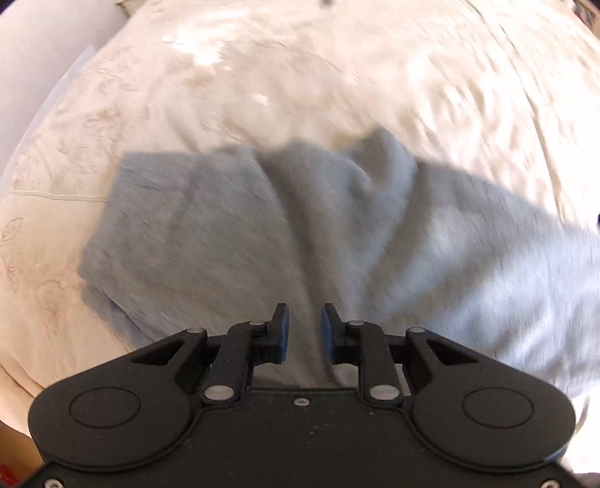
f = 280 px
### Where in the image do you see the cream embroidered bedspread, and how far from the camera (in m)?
(337, 75), 0.30 metres

